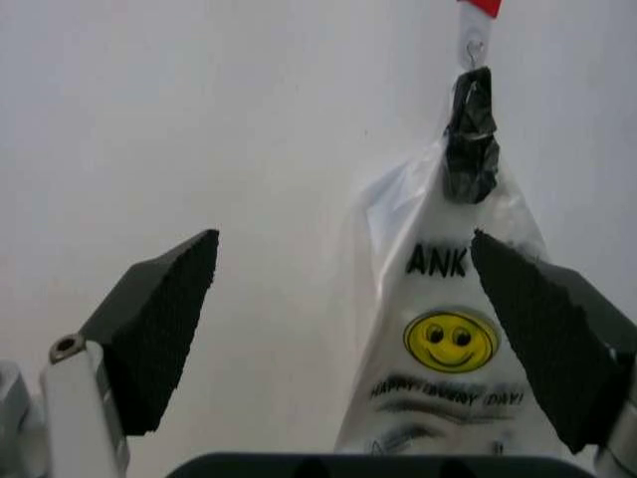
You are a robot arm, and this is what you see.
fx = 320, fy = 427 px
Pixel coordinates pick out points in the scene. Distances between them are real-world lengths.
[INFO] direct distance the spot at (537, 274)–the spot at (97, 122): 0.40 m
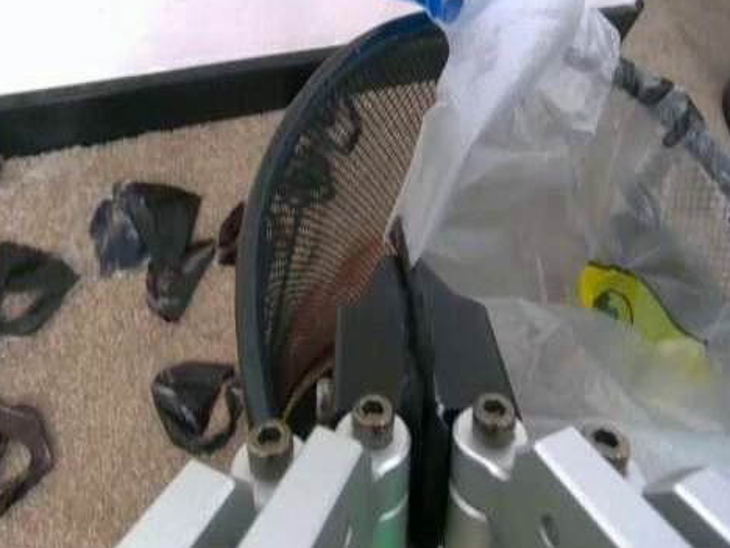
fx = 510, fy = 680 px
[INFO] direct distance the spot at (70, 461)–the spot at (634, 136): 0.38 m
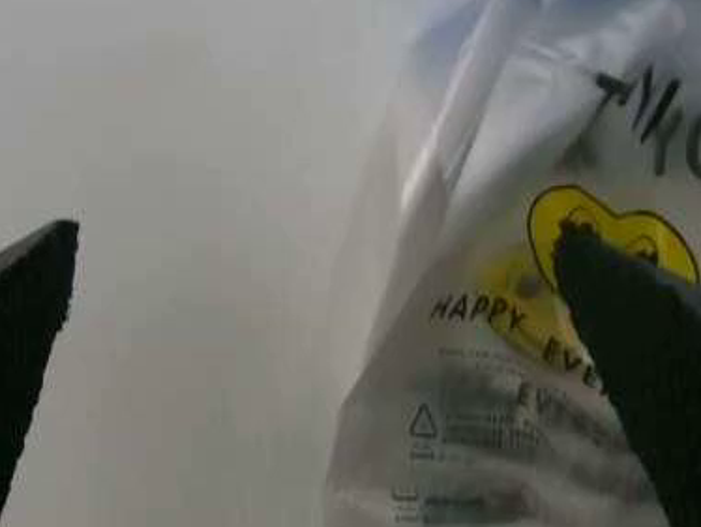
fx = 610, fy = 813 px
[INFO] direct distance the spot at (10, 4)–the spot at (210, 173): 0.15 m
